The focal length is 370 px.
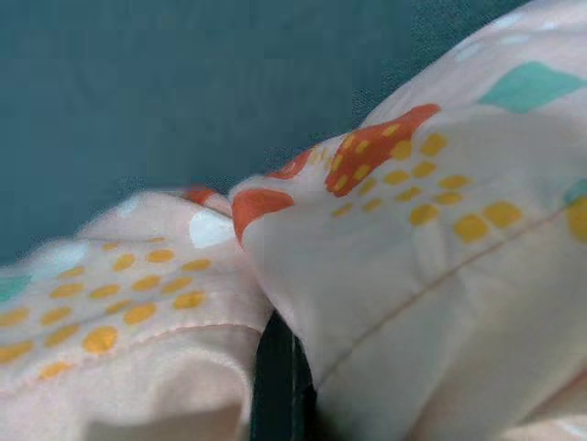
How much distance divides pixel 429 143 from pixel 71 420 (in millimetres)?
95

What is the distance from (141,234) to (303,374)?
8.9 centimetres

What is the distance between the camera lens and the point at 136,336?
78 mm

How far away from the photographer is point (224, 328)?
0.250 ft

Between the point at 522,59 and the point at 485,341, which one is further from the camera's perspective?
the point at 522,59

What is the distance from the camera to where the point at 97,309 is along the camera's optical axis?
9.2 cm

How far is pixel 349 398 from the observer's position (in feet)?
0.20

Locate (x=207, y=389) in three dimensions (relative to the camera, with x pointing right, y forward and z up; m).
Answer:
(-0.017, 0.073, -0.034)

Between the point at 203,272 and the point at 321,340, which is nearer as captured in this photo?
the point at 321,340

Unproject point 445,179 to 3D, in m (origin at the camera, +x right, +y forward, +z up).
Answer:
(0.030, 0.075, 0.007)

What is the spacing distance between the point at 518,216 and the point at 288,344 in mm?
51

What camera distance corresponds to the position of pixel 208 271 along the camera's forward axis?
0.09 metres

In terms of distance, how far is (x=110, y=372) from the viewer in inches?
2.94

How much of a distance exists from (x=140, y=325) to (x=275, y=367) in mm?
33

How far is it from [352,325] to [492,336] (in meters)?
0.03

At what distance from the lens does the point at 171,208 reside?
13.1 cm

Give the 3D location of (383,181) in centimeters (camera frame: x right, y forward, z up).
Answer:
(2.1, 8.5, 0.8)

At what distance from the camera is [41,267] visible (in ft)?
0.37

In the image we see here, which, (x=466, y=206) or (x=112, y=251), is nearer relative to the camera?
(x=466, y=206)

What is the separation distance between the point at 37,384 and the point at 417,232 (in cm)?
8.2

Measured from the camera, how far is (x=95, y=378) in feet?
0.25
